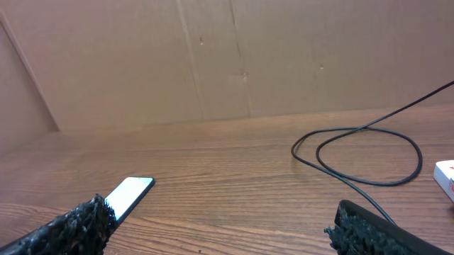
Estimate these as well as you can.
From the camera's view, to sweep the charger seen at (362,151) away from the gripper, do you sweep to the right?
=> yes
If a robot asked for the item further right, in the camera's view, chose wrongly, which did it take, the socket seen at (446,178) or the charger seen at (362,151)?
=> the charger
